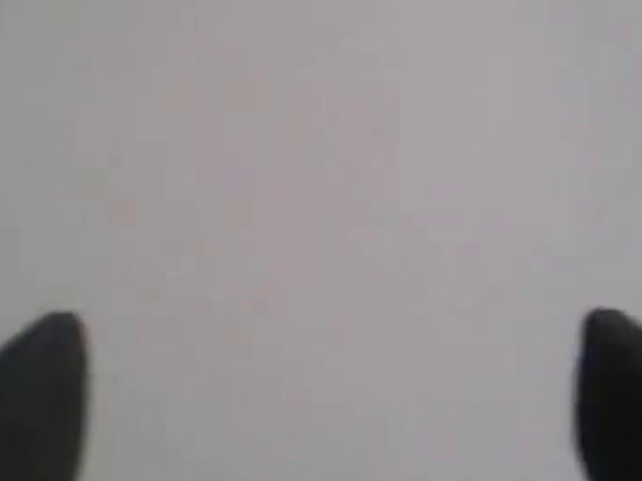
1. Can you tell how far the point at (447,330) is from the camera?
Maybe 0.440 m.
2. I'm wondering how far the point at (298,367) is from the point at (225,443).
That's roughly 0.047 m.
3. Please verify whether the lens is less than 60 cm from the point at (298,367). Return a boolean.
True
